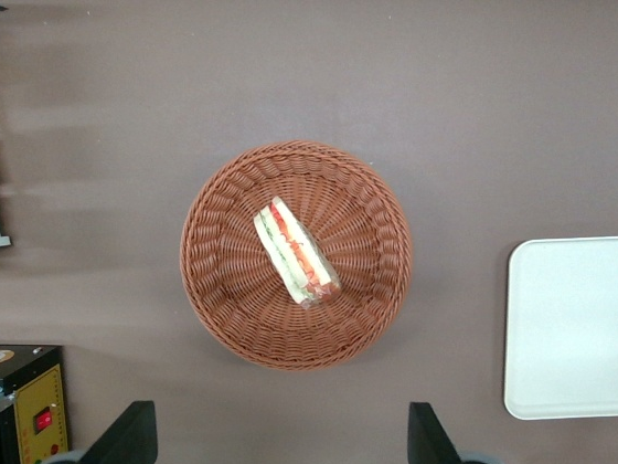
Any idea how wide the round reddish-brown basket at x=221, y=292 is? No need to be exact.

29 cm

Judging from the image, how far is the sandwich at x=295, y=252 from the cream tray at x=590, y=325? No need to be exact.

44 cm

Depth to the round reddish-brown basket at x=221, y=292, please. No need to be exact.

58 cm

